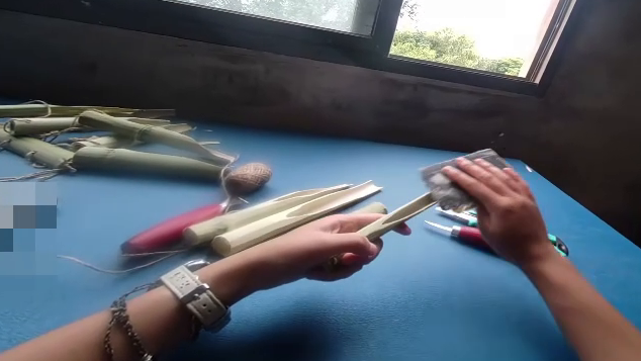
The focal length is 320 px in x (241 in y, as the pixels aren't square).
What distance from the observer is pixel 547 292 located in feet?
0.864

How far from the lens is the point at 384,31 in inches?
24.25

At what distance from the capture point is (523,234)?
27.6 cm

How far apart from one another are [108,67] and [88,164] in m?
0.406

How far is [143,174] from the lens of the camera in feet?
1.627

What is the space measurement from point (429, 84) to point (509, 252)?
21.39 inches

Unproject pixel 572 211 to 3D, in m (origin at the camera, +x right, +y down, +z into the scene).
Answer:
(0.429, 0.083, 0.487)

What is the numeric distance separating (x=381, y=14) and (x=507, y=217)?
2.009 ft

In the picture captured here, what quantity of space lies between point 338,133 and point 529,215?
586 millimetres

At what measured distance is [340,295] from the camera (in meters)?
0.334

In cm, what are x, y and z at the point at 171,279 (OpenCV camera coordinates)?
(-9.1, 8.1, 27.2)

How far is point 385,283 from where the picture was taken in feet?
1.135

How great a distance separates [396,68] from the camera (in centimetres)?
65.7

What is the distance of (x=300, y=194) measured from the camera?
466mm

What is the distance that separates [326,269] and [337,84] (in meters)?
0.568

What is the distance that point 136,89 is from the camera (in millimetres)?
784

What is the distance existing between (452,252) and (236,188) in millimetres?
290

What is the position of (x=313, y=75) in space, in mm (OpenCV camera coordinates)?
(-23, -312, 701)
